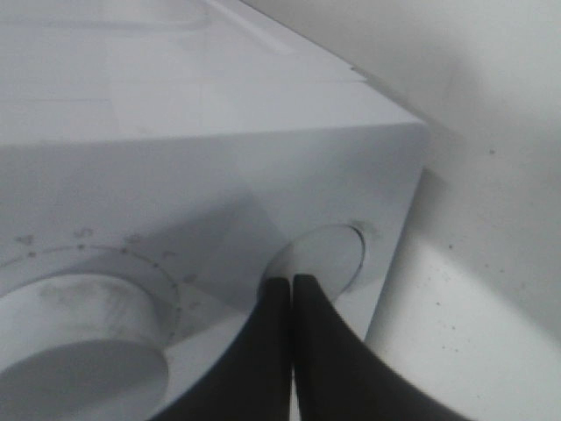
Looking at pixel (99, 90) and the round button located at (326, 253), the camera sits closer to pixel (99, 90).
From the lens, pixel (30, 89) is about 91mm away.
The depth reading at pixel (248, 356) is 80mm.
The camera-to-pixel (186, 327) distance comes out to 112mm.
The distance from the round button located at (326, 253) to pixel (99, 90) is 71mm.
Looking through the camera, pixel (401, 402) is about 64mm away.
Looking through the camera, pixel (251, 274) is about 113mm away.
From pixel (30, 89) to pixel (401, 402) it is 90mm.
